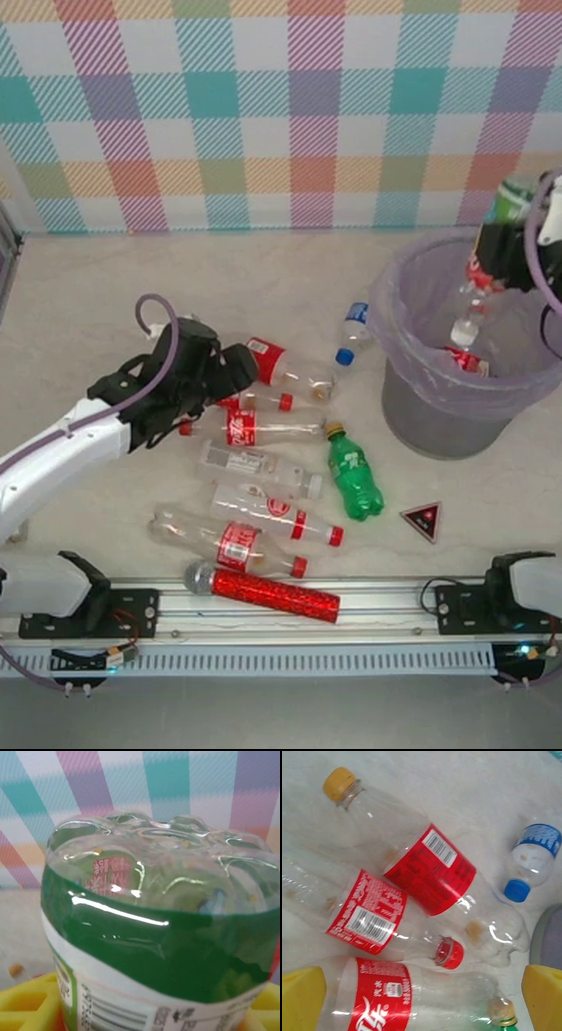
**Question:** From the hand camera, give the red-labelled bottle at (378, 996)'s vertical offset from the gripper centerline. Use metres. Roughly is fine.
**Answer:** 0.07 metres down.

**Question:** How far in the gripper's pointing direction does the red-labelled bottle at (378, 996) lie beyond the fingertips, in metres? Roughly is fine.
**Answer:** About 0.05 metres.

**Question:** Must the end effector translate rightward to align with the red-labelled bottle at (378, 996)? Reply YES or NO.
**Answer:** NO.

